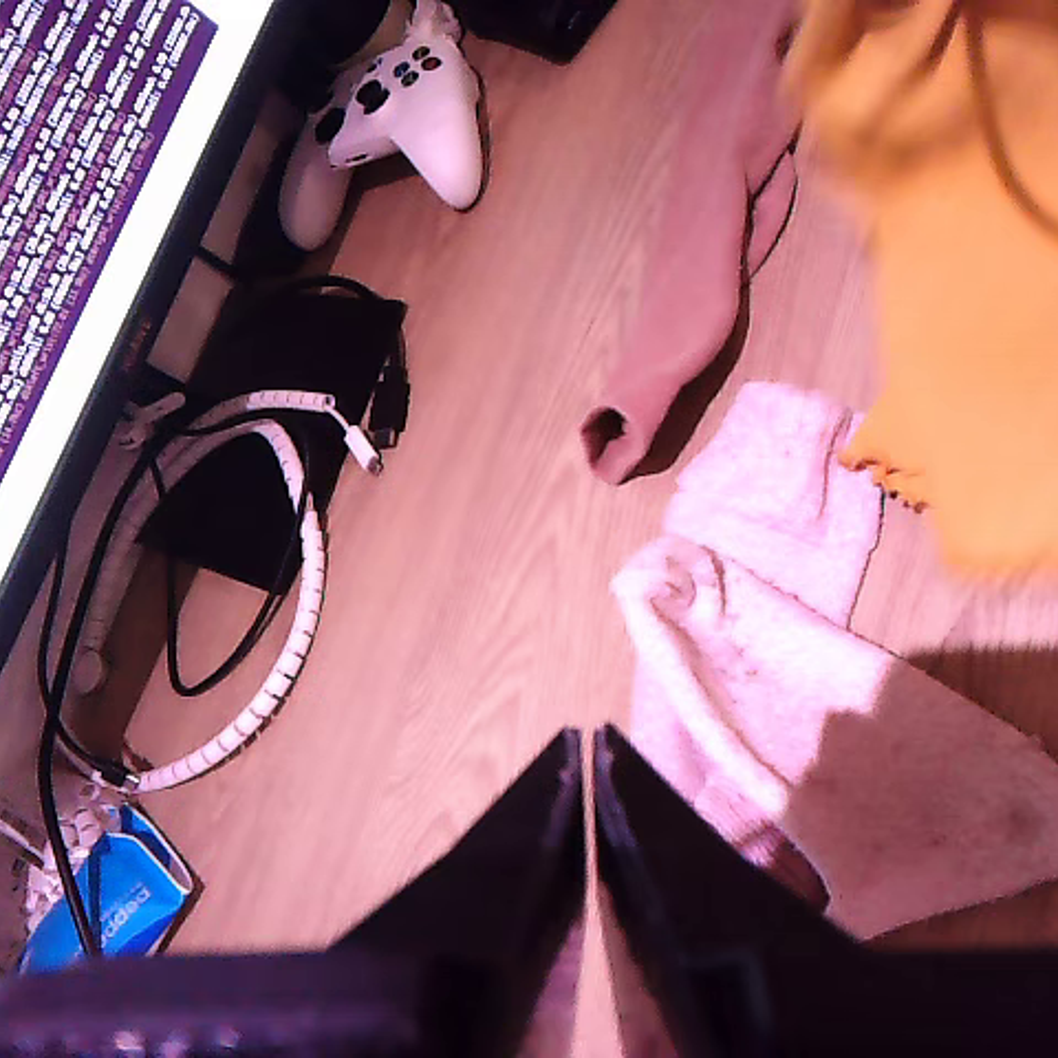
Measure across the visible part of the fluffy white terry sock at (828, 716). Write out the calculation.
True size ≈ 17.8 cm
Edges: (679, 481), (951, 909)
Size in the image = √((951 - 679)² + (909 - 481)²) = 507 px
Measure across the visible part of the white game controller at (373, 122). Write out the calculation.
True size ≈ 11.9 cm
Edges: (299, 141), (483, 95)
Size in the image = √((483 - 299)² + (141 - 95)²) = 190 px
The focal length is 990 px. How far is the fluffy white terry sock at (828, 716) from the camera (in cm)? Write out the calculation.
Distance = focal length × true size / size in the image = 990 × 17.8 / 507 = 34.8 cm
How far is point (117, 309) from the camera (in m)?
0.49
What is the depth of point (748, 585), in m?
0.35
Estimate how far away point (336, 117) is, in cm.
59.6
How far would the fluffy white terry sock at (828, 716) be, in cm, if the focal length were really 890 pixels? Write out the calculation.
Distance = focal length × true size / size in the image = 890 × 17.8 / 507 = 31.2 cm
